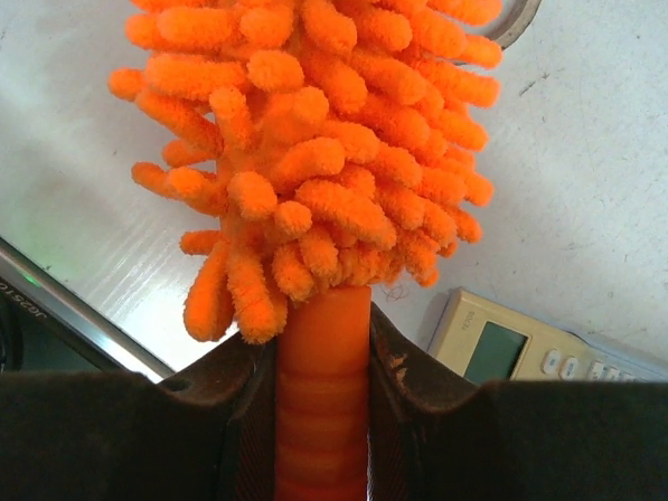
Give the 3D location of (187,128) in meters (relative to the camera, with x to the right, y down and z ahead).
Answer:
(-0.032, -0.027, 0.096)

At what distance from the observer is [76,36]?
0.189 metres

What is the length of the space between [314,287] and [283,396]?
0.092 ft

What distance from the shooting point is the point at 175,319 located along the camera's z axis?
0.664 ft

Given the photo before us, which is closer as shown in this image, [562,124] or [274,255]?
[274,255]

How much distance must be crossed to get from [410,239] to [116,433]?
0.257 ft

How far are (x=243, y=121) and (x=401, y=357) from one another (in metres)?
0.059

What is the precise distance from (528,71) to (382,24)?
157 millimetres

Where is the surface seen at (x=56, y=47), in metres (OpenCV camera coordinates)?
(-0.119, -0.087, 0.188)

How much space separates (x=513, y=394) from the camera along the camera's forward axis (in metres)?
0.034

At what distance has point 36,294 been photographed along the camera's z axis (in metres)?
0.192

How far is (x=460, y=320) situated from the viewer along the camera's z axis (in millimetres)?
205

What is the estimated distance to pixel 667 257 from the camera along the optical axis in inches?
9.12

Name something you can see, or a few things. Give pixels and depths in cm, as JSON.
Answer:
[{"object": "fluff", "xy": [309, 116], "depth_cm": 8.4}, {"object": "calculator", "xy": [510, 346], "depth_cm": 20.9}]

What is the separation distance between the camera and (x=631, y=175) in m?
0.226

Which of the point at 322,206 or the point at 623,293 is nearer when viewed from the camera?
the point at 322,206

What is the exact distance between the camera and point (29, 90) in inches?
7.41
